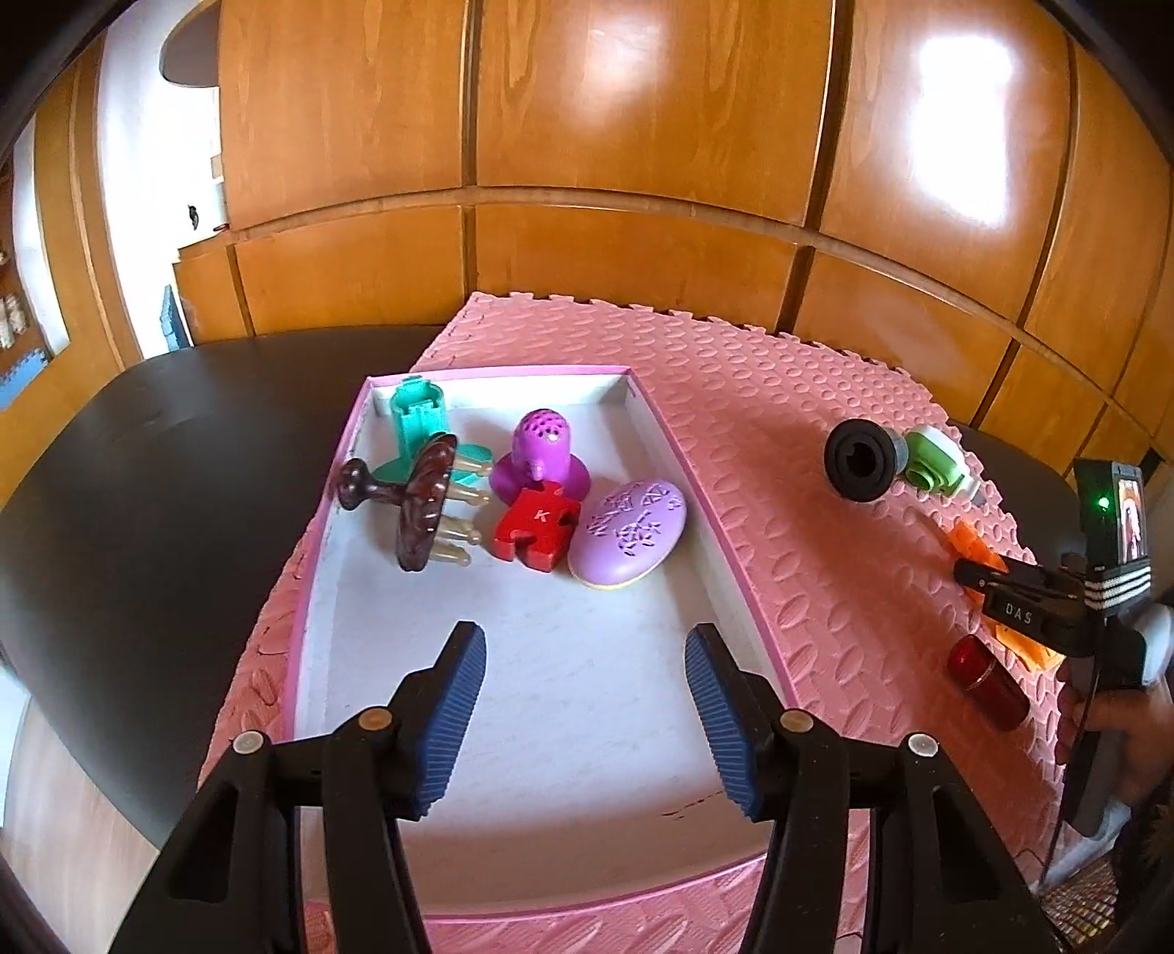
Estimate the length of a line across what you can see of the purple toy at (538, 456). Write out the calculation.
Physical size ≈ 4.1 cm
Edge pixels: (536, 410), (540, 489)
Apparent size = √((540 − 536)² + (489 − 410)²) = 79 px
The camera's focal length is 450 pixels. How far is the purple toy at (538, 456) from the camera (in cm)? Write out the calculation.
Depth = focal length × physical size ÷ apparent size = 450 × 4.1 ÷ 79 = 23.4 cm
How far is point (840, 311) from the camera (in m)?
0.44
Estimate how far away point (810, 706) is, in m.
0.18
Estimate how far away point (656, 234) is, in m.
0.42
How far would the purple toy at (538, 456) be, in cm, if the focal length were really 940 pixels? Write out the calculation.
Depth = focal length × physical size ÷ apparent size = 940 × 4.1 ÷ 79 = 48.8 cm
